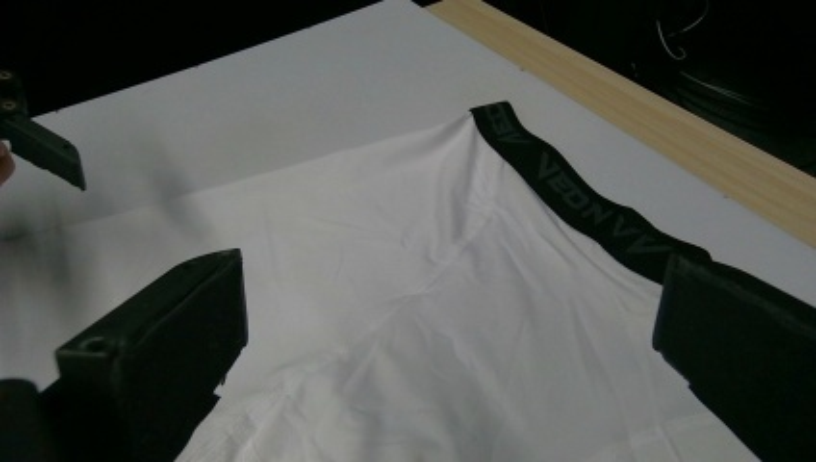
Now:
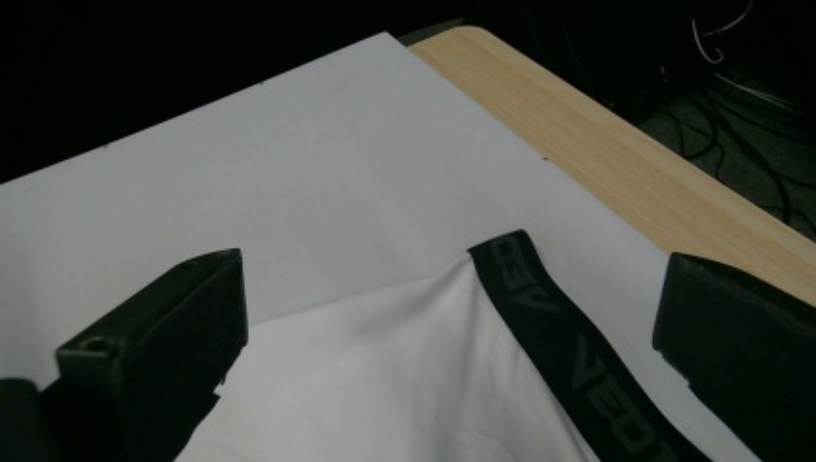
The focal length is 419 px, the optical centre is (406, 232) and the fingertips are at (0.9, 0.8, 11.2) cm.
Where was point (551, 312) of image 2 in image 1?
[526, 144]
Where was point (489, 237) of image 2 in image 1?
[482, 104]
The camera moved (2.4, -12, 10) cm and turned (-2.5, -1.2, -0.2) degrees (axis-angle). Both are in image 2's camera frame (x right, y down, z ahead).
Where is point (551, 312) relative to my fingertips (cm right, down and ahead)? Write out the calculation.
Same point in image 1: (526, 144)
Lens distortion: small
With the camera's turn undone = (526, 144) rotated by (2.5, 1.2, 0.2) degrees = (537, 125)
Shift in y = 125 - 312 = -187 px
Pixels from centre = 125 - 232 = -107 px
Depth = (focal length * move down - pixels from centre * move ahead) / shift = (419 * (-12) - (-107) * 10) / (-187) = (-5028 - (-1070)) / (-187) = -3958 / (-187) = 21.2 cm
Right of the camera = (x - centre x) * depth / focal length = (551 - 406) * 21.2 / 419 = 7.3 cm
Down from the camera = (y - centre y) * depth / focal length = (312 - 232) * 21.2 / 419 = 4.0 cm
Offset = (right, down, depth) - fingertips = (7.3, 4.0, 21.2) - (0.9, 0.8, 11.2) = (6.4, 3.2, 10.0) cm
Is that point where the fingertips would close? no
